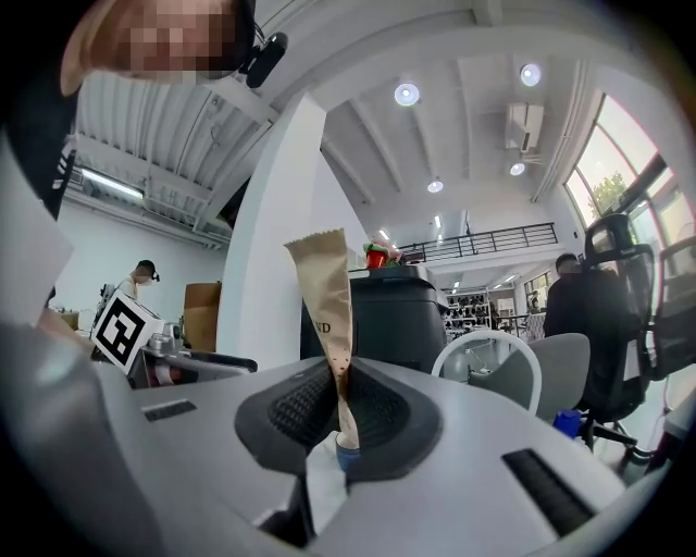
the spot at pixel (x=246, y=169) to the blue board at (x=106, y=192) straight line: not found
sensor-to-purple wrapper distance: no purple wrapper in this image
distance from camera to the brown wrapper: 0.08 meters
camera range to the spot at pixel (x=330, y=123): 3.56 meters
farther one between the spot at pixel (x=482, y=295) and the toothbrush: toothbrush not found
